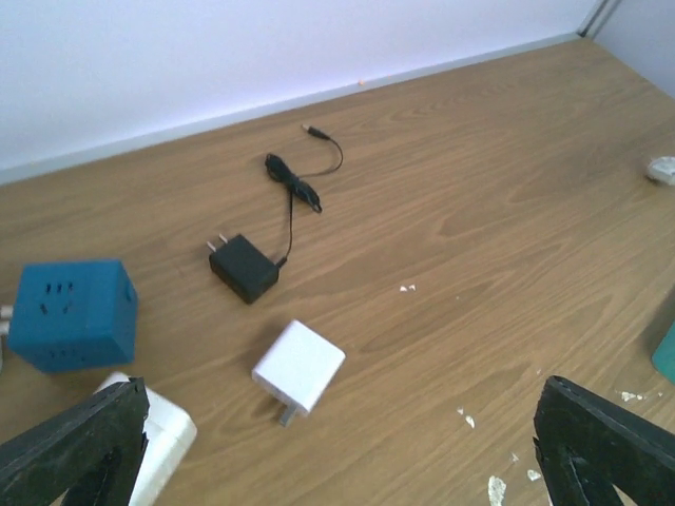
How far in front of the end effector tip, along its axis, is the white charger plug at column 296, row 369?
Around 0.161 meters
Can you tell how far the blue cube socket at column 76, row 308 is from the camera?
Around 0.260 meters
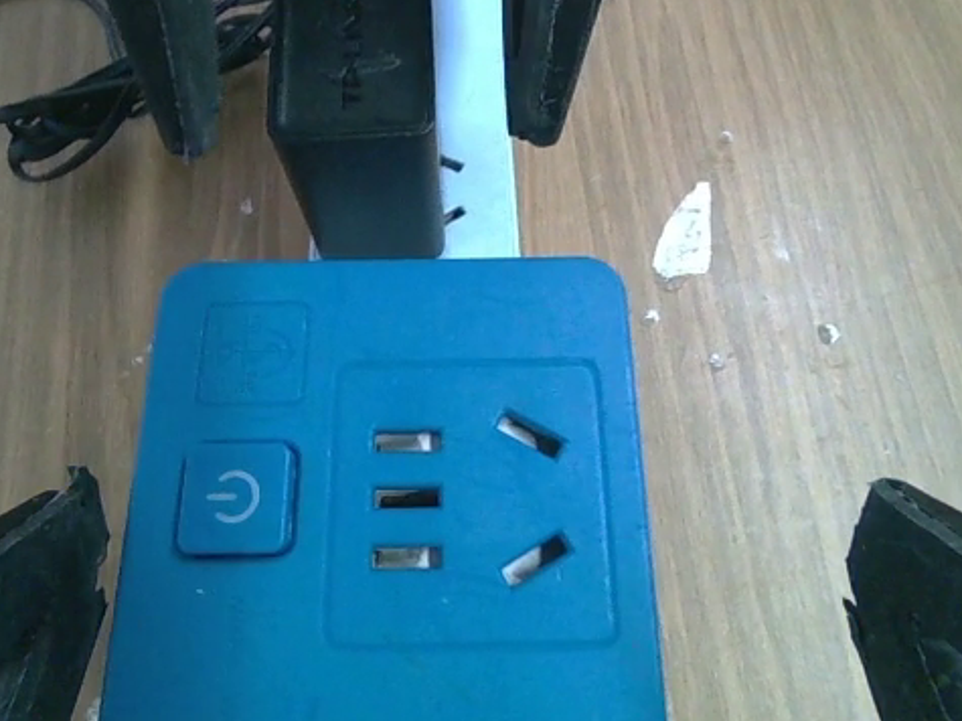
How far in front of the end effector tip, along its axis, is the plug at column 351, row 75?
Around 0.052 meters
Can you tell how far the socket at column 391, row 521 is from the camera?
Around 0.087 meters
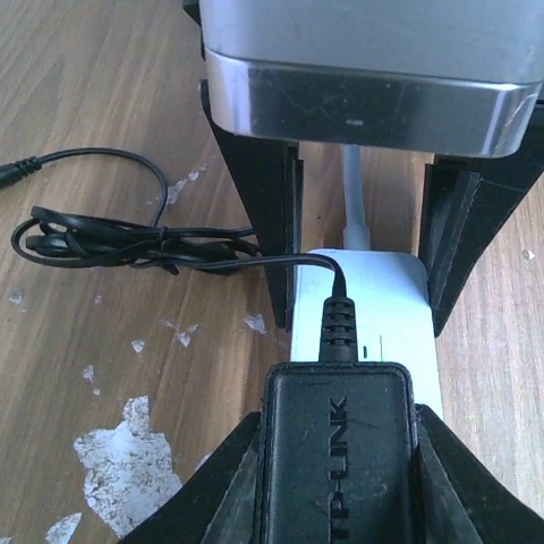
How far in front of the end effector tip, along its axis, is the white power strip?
Around 0.060 meters
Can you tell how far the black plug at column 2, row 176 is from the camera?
Around 0.179 meters
